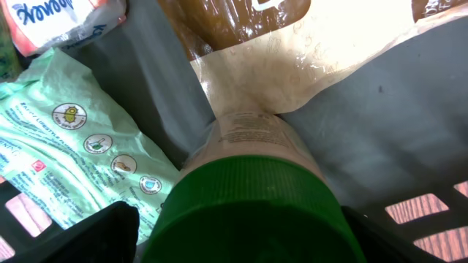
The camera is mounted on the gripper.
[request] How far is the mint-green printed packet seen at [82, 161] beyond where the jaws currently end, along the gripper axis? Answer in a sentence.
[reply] Projected onto the approach axis, the distance from the fingertips to the mint-green printed packet seen at [82, 161] comes to 1.3 in.
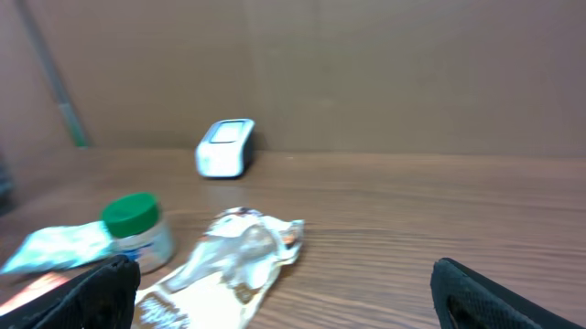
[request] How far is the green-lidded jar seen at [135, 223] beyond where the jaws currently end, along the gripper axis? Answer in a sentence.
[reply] Projected onto the approach axis, the distance from the fingertips to the green-lidded jar seen at [135, 223] comes to 8.2 in.
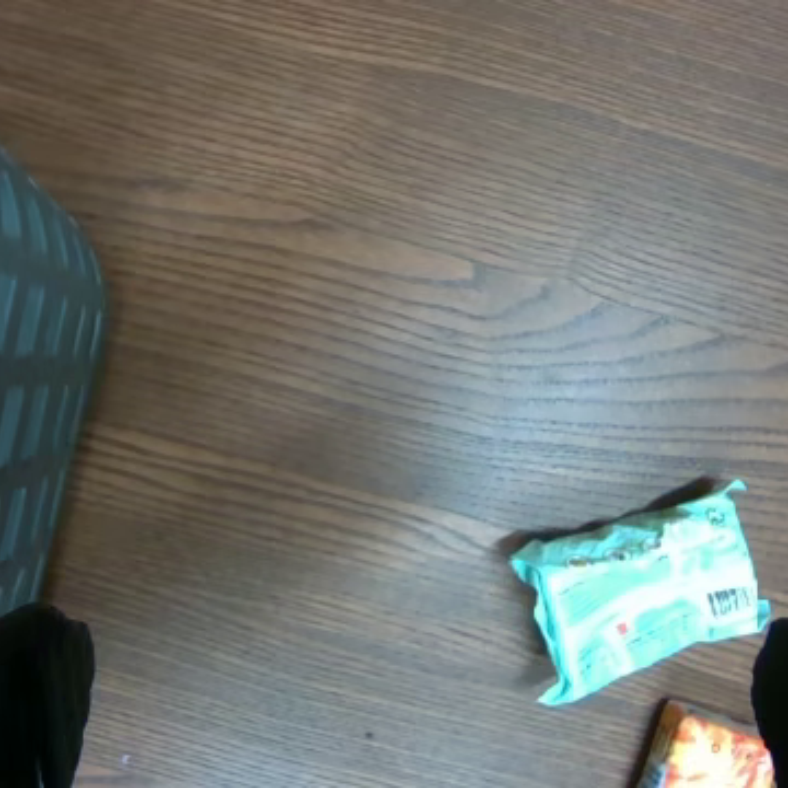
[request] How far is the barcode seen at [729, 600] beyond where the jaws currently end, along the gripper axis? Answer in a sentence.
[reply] Projected onto the approach axis, the distance from the fingertips to the barcode seen at [729, 600] comes to 7.6 in.
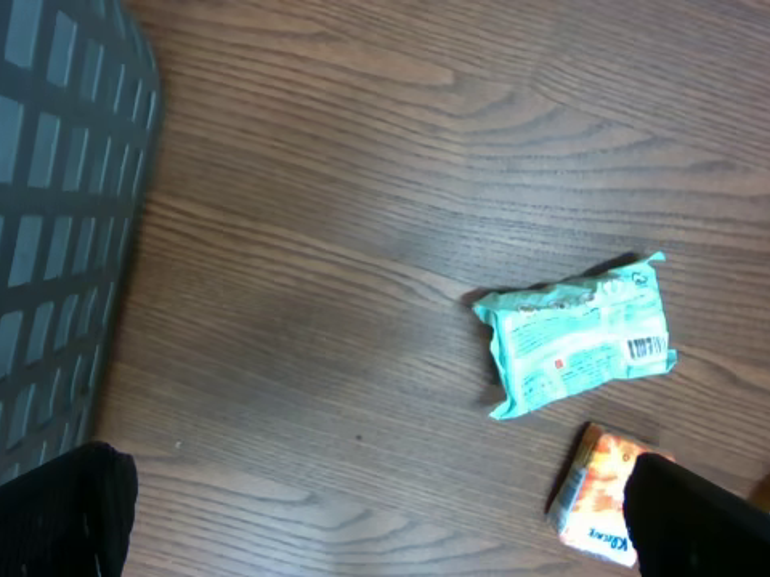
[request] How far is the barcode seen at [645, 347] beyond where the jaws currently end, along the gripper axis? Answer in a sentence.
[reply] Projected onto the approach axis, the distance from the fingertips to the barcode seen at [645, 347] comes to 7.9 in.
